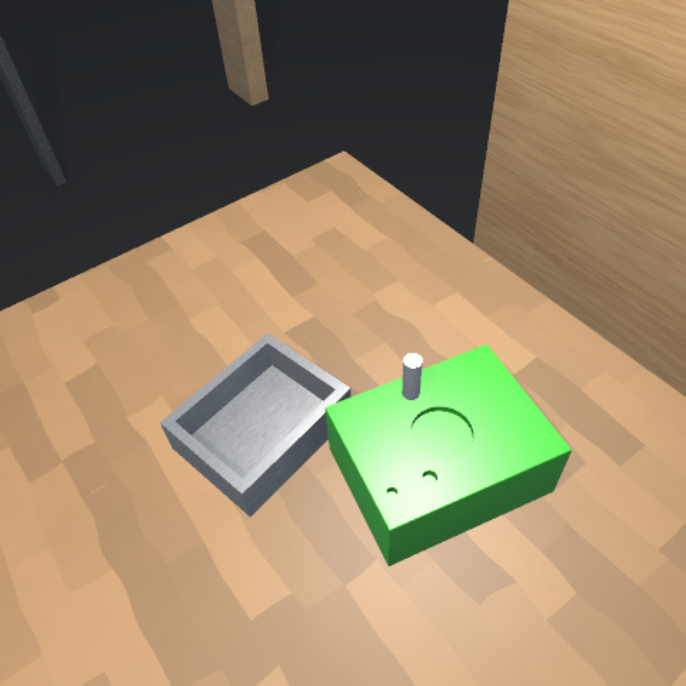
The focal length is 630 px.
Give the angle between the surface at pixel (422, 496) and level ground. 0°.
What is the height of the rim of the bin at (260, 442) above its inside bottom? 1.1 in.
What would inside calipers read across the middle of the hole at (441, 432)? 1.5 in.
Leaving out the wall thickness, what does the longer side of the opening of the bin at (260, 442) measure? 3.6 in.
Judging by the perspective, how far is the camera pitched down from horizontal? 50°.
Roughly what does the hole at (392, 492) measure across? 0.3 in.
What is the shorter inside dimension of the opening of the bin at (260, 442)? 2.7 in.
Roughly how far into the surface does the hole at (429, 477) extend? 0.2 in.
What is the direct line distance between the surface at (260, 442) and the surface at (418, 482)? 5.1 in.
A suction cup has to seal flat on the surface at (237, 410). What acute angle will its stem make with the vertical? 0°.
